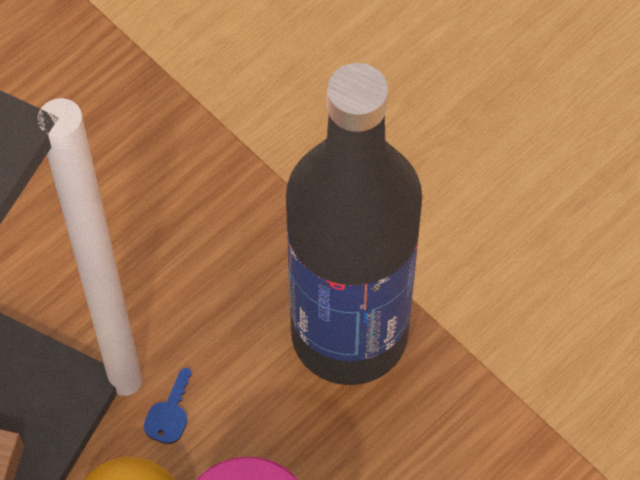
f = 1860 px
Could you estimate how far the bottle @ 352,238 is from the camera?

It's 100.5 cm away.

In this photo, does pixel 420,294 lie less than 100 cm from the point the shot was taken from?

no

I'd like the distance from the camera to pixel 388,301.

It's about 108.1 cm away.

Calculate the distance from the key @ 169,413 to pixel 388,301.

My estimate is 17.7 cm.

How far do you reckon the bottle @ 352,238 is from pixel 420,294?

Approximately 106.3 cm.

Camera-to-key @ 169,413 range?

The depth is 116.8 cm.

